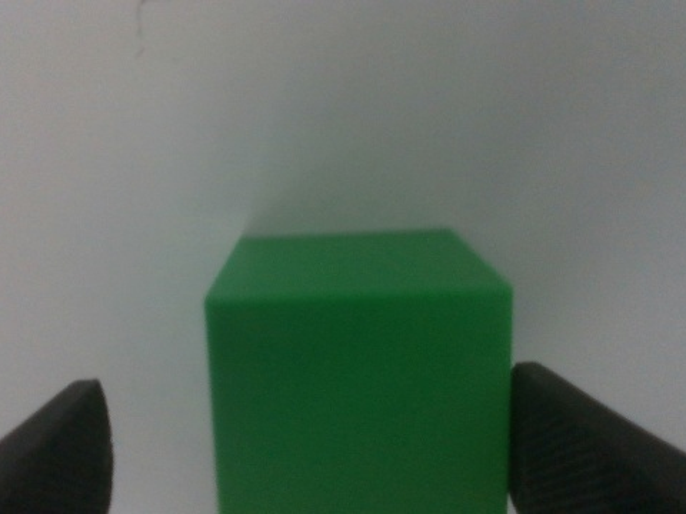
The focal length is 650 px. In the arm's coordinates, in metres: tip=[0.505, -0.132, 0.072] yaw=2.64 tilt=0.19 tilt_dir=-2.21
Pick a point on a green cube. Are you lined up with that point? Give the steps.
Green cube: pixel (359, 319)
Where the gripper would land: (313, 425)
Error right in the image ≈ 0.008 m
Error up in the image ≈ 0.023 m
Image right, in the arm's axes = (cos(yaw), sin(yaw)) = (cos(2.64), sin(2.64)) = (-0.877, 0.481)
Image up, in the arm's axes = (-sin(yaw), cos(yaw)) = (-0.481, -0.877)
Move = error right · image right + error up · image up = 0.008 · (-0.877, 0.481) + 0.023 · (-0.481, -0.877) = (-0.018, -0.016) m
Goal = tip + move = (0.505, -0.132) + (-0.018, -0.016) = (0.487, -0.148) m
Distance to move = √((-0.018)² + (-0.016)²) = 0.024 m
Lined up (within 0.02 m)? 0.024 ≥ 0.02, so no
